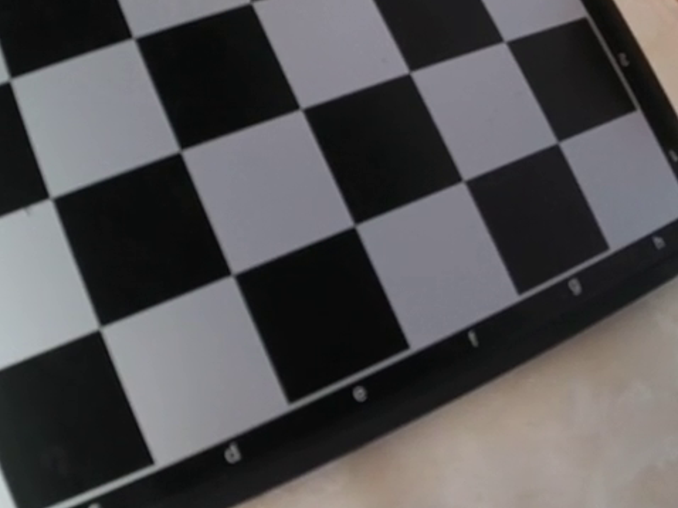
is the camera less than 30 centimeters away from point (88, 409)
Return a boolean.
True
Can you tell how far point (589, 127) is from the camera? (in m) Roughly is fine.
0.19 meters
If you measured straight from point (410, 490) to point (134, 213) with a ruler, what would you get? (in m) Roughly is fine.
0.10 meters
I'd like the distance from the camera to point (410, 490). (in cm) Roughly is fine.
18 centimeters
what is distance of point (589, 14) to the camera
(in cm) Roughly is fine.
20 centimeters
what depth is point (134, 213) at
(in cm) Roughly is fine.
16 centimeters
